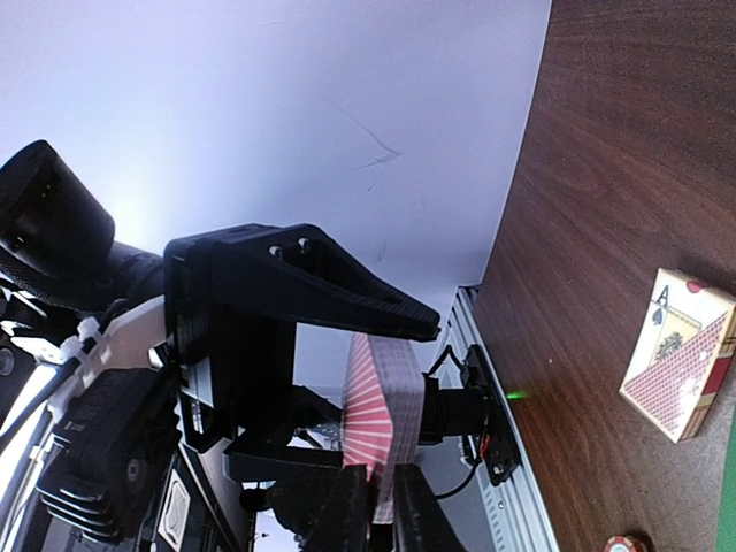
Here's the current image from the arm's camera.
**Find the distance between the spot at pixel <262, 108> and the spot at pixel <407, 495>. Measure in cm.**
48.6 centimetres

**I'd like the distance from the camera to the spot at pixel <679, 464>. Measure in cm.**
17.7 centimetres

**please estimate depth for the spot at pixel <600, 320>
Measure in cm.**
28.6 centimetres

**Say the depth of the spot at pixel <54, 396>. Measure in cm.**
8.2 centimetres

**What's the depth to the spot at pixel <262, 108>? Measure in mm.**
458 millimetres

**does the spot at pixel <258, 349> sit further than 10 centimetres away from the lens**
yep

